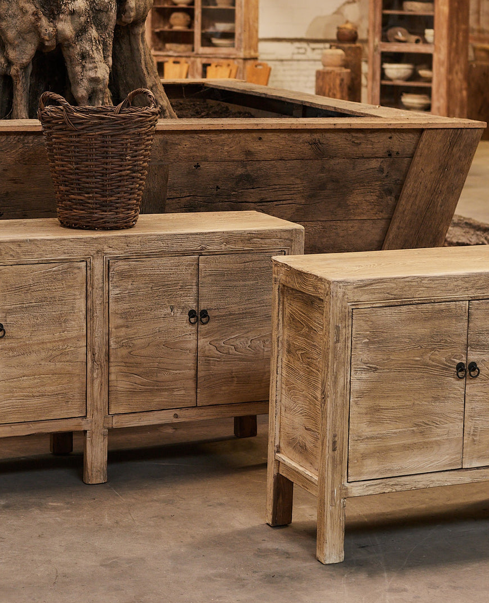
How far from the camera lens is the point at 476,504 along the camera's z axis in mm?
2781

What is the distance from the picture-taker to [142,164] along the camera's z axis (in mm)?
2823

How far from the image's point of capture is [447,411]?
242 cm

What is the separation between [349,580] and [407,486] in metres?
0.28

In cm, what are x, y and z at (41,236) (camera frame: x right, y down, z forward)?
(-57, -18, 270)

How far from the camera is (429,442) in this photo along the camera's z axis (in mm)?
2416

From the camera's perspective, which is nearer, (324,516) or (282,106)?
(324,516)

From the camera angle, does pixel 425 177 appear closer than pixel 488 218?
Yes

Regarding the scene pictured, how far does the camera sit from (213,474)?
299cm

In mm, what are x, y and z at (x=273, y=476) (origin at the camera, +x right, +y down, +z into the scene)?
(77, 465, 2574)

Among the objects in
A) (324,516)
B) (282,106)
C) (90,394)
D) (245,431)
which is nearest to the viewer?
(324,516)

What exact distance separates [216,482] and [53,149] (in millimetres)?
1095

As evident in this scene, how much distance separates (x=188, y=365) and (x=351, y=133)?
4.00 feet

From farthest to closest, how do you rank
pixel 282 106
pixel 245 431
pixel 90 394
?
pixel 282 106 → pixel 245 431 → pixel 90 394

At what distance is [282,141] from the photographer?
3522mm

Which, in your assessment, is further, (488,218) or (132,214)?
(488,218)

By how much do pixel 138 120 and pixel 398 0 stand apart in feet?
21.8

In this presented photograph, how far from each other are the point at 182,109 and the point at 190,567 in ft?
11.0

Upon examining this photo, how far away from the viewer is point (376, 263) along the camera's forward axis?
96.4 inches

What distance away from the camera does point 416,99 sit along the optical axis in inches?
342

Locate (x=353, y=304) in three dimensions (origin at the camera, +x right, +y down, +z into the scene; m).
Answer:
(0.26, 0.01, 2.29)

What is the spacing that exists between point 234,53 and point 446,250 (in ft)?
28.2

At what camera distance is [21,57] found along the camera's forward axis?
3815mm
